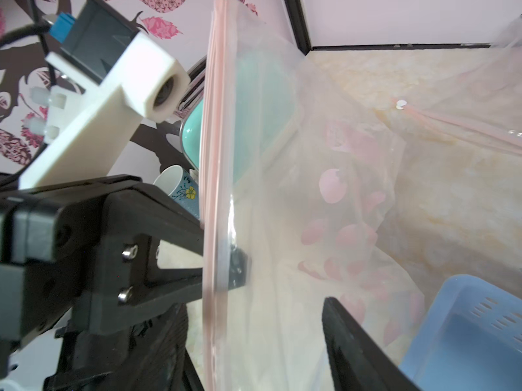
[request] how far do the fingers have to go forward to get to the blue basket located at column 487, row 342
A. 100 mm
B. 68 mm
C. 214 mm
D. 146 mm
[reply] B. 68 mm
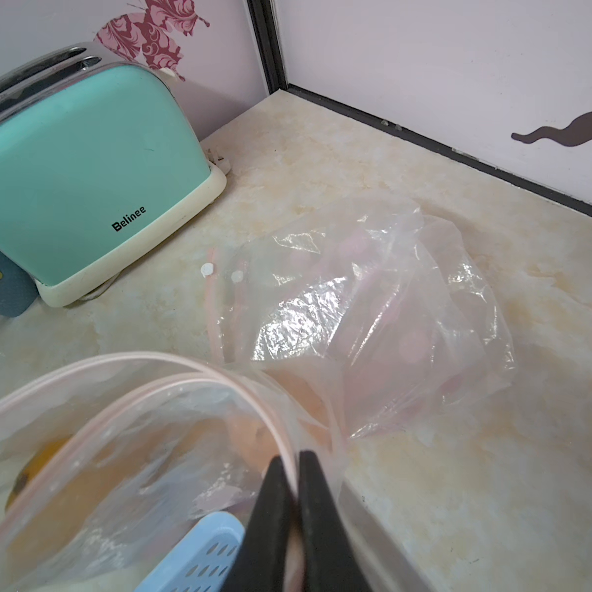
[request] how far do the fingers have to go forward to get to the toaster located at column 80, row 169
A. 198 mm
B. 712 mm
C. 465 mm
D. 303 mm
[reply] D. 303 mm
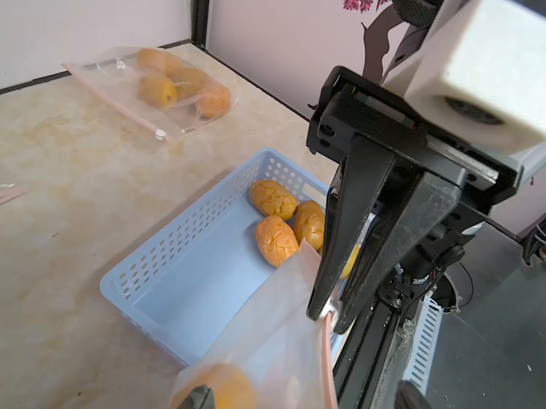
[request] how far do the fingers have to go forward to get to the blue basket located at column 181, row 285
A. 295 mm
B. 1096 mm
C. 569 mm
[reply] A. 295 mm
